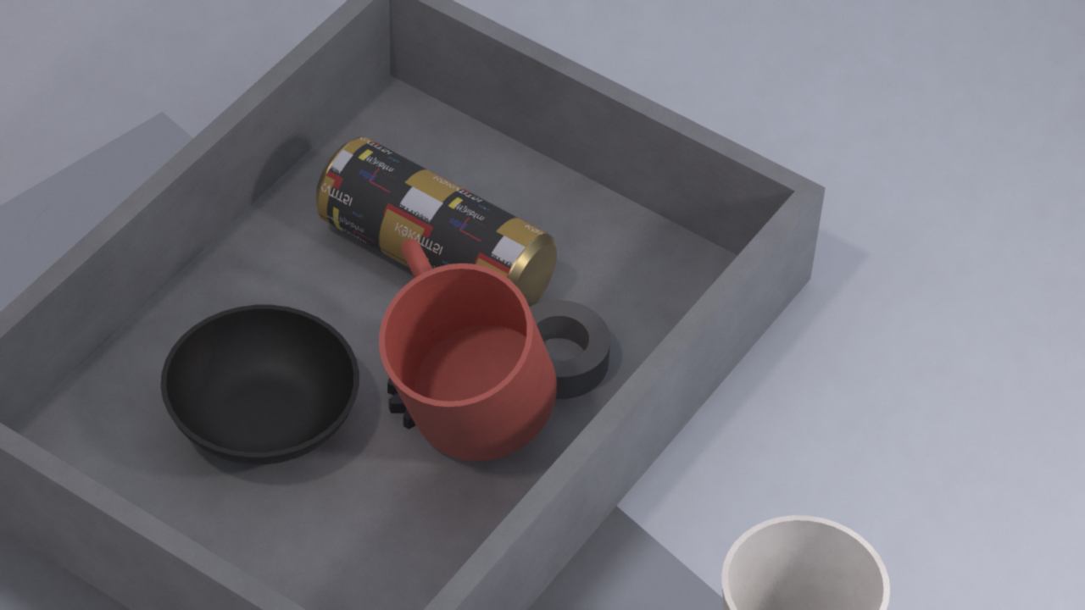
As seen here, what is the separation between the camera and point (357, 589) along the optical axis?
4.673ft

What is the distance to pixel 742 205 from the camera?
1555 mm

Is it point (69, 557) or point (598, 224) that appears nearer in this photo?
point (69, 557)

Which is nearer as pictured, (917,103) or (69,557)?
(69,557)

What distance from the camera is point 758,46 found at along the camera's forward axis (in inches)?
67.27

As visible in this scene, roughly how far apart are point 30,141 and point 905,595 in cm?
57.9

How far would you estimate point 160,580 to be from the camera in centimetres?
137.3

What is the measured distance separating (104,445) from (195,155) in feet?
0.550

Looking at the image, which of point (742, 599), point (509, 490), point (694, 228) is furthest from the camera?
point (694, 228)

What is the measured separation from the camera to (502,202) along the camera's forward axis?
1.606 m

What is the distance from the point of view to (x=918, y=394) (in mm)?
1530

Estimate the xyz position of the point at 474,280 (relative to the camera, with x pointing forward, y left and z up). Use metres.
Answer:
(1.448, 0.035, 0.013)

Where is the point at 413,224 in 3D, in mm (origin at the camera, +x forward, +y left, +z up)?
(1532, 71, 45)

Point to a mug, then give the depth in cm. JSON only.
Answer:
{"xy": [466, 357], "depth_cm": 149.4}

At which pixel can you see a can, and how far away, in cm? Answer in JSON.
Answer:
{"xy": [429, 215], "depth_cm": 152.9}

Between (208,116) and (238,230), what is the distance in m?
0.100

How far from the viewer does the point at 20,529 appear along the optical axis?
1.432m

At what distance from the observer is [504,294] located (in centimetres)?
144.8

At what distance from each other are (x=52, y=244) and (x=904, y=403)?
48.7 cm
